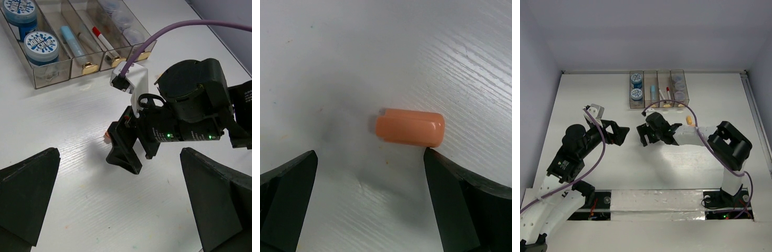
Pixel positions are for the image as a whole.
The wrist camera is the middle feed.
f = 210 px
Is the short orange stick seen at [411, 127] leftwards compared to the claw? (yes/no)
No.
